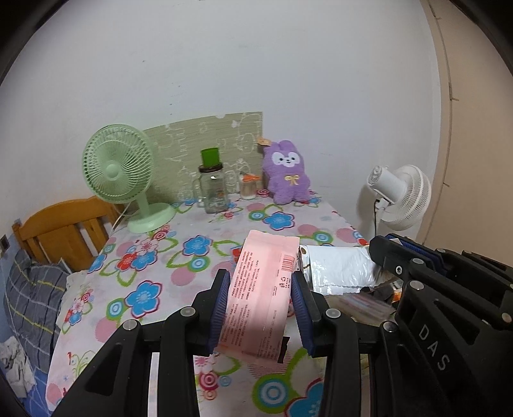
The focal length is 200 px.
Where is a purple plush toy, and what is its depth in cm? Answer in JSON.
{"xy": [284, 167], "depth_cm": 59.1}
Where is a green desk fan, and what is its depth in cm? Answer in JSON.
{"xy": [118, 164], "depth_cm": 37.0}
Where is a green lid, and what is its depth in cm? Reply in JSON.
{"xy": [209, 155], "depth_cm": 51.4}
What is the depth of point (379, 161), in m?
0.763
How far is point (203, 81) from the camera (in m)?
0.501
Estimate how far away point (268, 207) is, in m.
0.598
